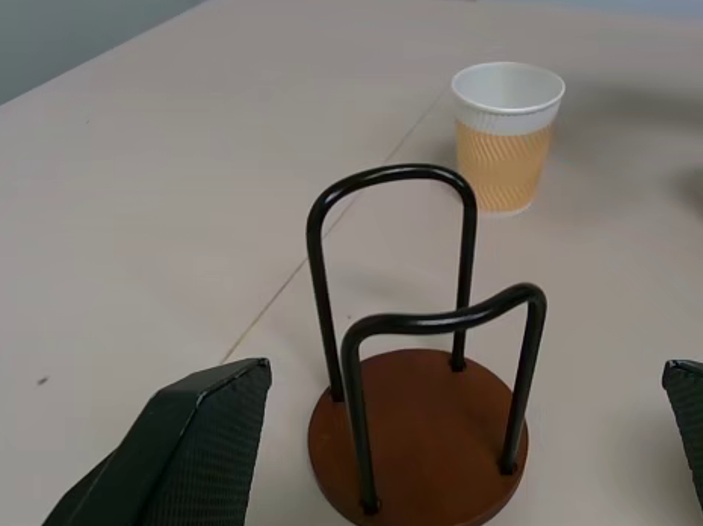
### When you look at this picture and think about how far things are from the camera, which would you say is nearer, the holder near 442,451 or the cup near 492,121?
The holder

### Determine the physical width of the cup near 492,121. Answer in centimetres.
Around 6.1 cm

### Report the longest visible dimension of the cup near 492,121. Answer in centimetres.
Around 9.9 cm

